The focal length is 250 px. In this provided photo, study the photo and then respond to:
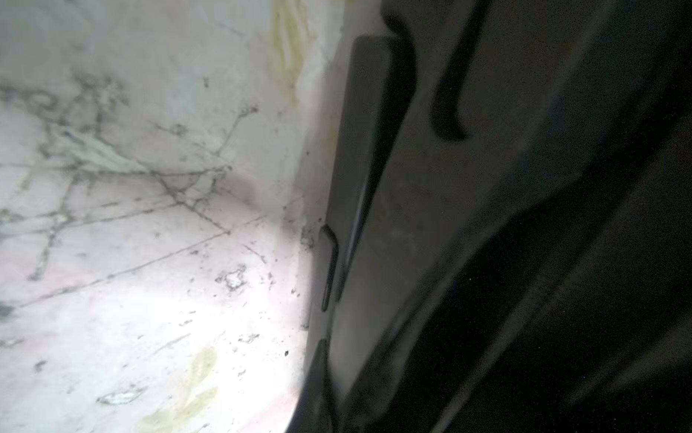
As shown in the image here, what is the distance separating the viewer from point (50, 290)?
0.069m

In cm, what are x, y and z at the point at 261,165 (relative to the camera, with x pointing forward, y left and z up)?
(9.0, 3.1, 1.7)

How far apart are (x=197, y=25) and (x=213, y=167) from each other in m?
0.036

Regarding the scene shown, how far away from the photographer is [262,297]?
123 millimetres

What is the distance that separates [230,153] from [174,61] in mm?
26

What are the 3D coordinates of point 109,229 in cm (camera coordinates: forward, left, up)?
(7.1, 6.9, -0.4)

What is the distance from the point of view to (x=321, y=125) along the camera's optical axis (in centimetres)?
9.7

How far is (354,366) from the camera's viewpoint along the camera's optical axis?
0.225ft

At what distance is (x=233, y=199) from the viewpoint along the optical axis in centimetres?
8.9

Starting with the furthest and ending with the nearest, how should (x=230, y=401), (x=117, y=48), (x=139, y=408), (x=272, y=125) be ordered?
(x=230, y=401), (x=139, y=408), (x=272, y=125), (x=117, y=48)

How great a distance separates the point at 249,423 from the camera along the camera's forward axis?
172 mm

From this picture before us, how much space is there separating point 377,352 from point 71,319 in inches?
3.69

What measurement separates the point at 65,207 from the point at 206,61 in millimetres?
51

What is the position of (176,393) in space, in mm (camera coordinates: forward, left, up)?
(118, 81, -78)

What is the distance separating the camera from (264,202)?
3.86 inches

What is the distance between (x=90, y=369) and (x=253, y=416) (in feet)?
0.384

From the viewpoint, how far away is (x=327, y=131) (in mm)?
100

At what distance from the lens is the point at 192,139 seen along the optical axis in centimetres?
7.3

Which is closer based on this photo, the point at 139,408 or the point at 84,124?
the point at 84,124

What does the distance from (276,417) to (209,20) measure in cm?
23.4

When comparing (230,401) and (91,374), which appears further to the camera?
(230,401)

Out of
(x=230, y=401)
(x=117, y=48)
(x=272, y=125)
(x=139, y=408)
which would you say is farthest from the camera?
(x=230, y=401)

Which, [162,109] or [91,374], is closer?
[162,109]
